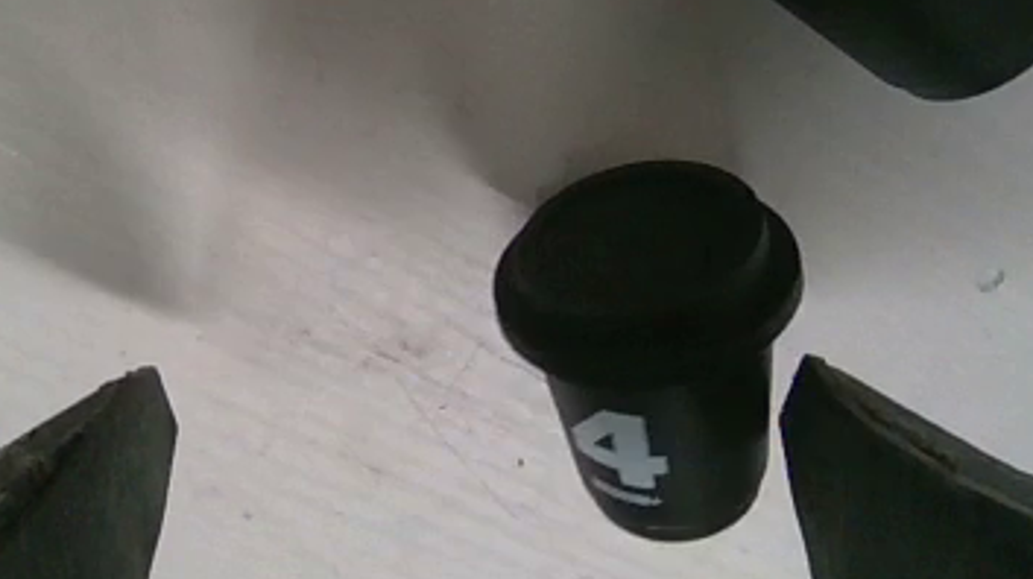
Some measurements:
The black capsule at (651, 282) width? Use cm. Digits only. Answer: 3.2
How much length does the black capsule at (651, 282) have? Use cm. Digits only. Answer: 4.6
